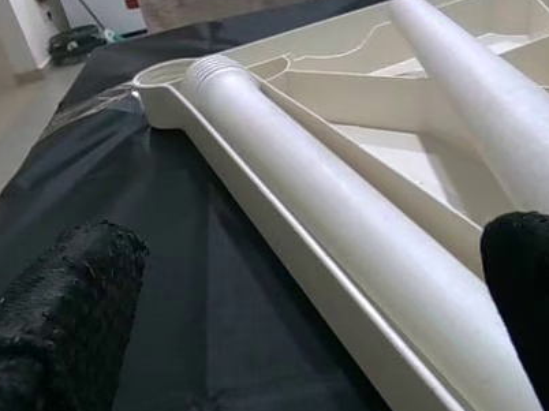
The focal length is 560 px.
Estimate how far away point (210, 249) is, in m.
0.268
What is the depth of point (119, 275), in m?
0.087
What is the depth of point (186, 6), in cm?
99.0
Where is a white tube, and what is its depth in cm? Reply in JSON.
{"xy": [430, 296], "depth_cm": 16.8}
